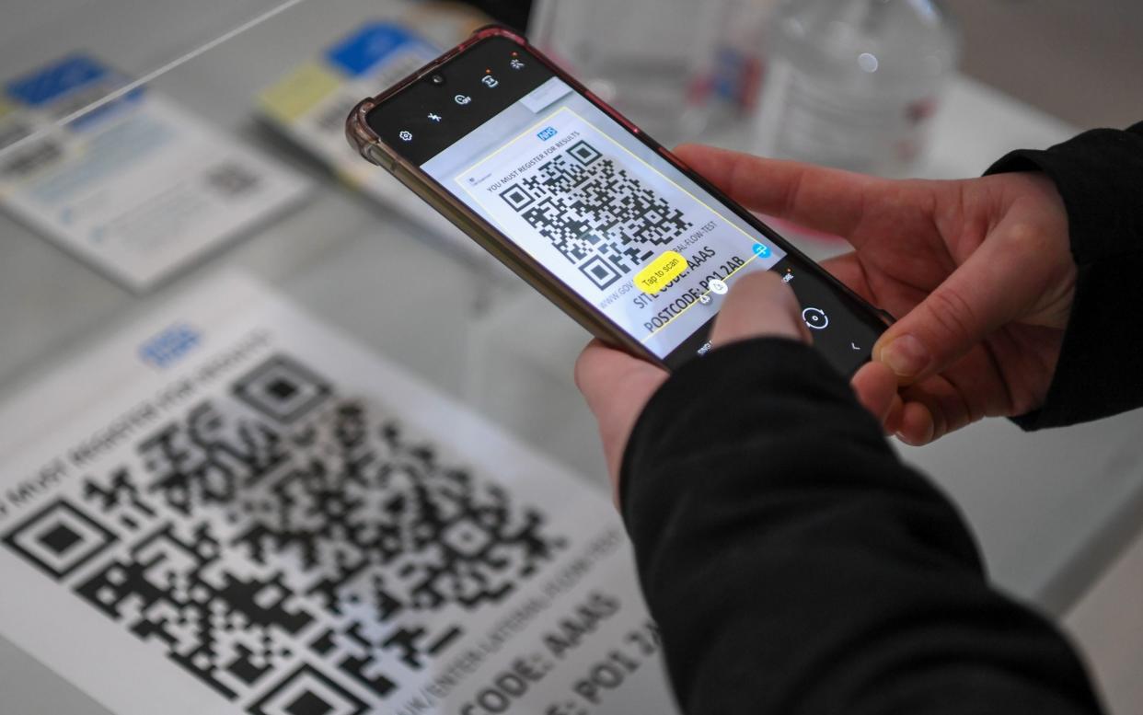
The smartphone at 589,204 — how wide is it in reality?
6.2 cm
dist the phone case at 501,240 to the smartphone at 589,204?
3.4 cm
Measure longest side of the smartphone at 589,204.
15.0 cm
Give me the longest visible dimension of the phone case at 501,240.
15.0 cm
